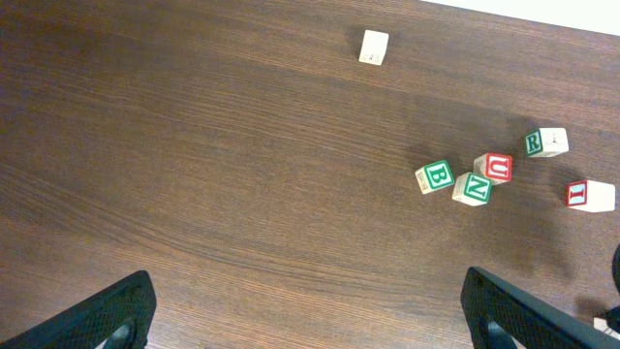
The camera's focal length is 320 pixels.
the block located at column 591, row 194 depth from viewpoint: 36 cm
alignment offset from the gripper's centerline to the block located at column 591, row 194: 33 cm right / 11 cm down
